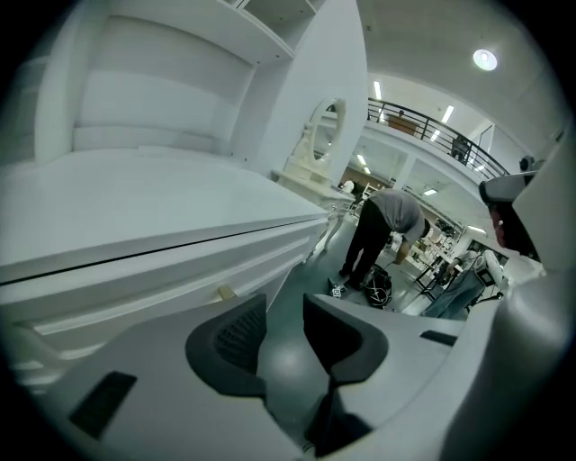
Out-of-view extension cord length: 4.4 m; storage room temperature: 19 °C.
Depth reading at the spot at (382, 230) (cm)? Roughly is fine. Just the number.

103

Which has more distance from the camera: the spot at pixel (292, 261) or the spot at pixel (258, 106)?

spot at pixel (258, 106)

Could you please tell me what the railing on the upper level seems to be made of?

The railing appears to be made of dark metal.

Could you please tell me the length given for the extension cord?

The extension cord's length is given as 4.4 m.

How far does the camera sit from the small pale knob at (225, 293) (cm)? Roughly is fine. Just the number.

16

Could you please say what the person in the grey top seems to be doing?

They are bending over and seem to be reaching down toward something near the floor.

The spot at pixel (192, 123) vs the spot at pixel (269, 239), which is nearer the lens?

spot at pixel (269, 239)

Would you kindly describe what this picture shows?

A gripper is held beside white furniture with drawers in a large indoor space, where a person in a grey top and dark trousers bends over in the background beneath a railed upper level.

